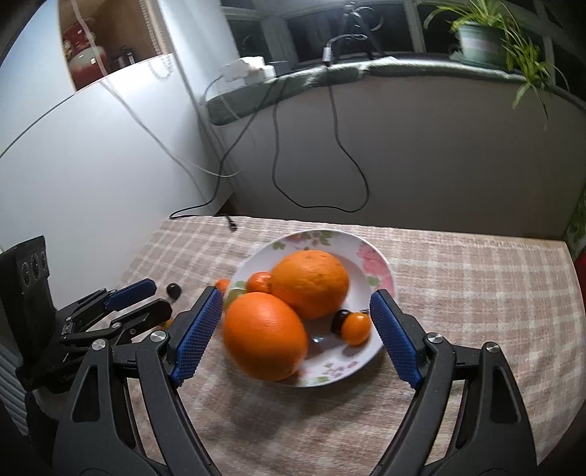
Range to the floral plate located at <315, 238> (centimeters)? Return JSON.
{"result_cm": 27.2}

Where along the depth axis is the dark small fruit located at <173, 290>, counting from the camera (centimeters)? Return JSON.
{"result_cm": 29.5}

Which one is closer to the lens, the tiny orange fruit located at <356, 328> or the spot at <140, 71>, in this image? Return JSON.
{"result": "tiny orange fruit located at <356, 328>"}

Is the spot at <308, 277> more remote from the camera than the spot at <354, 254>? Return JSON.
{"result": false}

